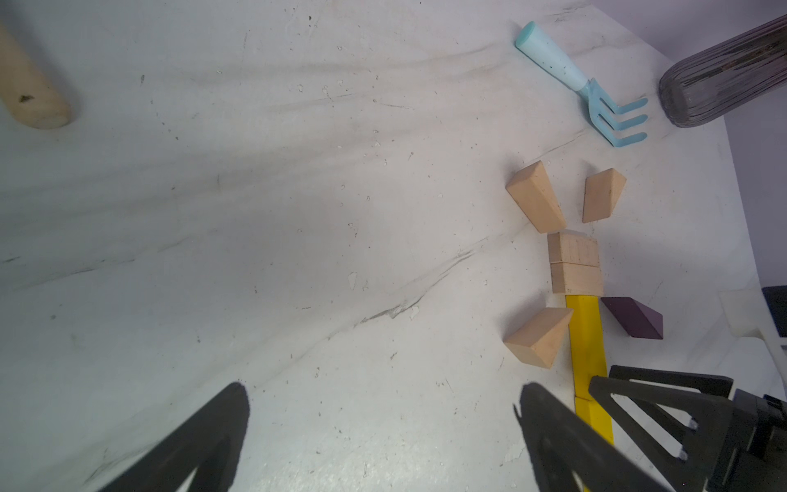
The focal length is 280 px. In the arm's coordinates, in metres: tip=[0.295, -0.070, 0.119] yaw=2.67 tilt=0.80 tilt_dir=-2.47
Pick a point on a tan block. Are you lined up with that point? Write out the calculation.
Tan block: at (534, 344)
Spot straight below the gripper: (327, 358)
Offset right in the image: about 0.164 m
Offset up in the image: about 0.004 m
Image right, in the arm's axes = (cos(yaw), sin(yaw)) = (cos(2.67), sin(2.67)) = (-0.891, 0.454)
Image up, in the arm's axes = (-sin(yaw), cos(yaw)) = (-0.454, -0.891)
Move = offset right * image right + offset up * image up = 0.164 * (-0.891, 0.454) + 0.004 * (-0.454, -0.891) = (-0.148, 0.071) m
Goal = tip + move = (0.295, -0.070) + (-0.148, 0.071) = (0.147, 0.001) m
Distance to move = sqrt((-0.148)^2 + 0.071^2) = 0.164 m
Lined up (within 0.02 m)? 0.164 >= 0.02, so no
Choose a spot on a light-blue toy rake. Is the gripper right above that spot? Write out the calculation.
Light-blue toy rake: at (534, 43)
Spot straight below the gripper: (327, 358)
Offset right in the image: about 0.213 m
Offset up in the image: about 0.307 m
Image right, in the arm's axes = (cos(yaw), sin(yaw)) = (cos(2.67), sin(2.67)) = (-0.891, 0.454)
Image up, in the arm's axes = (-sin(yaw), cos(yaw)) = (-0.454, -0.891)
Move = offset right * image right + offset up * image up = 0.213 * (-0.891, 0.454) + 0.307 * (-0.454, -0.891) = (-0.329, -0.177) m
Goal = tip + move = (0.295, -0.070) + (-0.329, -0.177) = (-0.034, -0.247) m
Distance to move = sqrt((-0.329)^2 + (-0.177)^2) = 0.374 m
Lined up (within 0.02 m)? 0.374 >= 0.02, so no
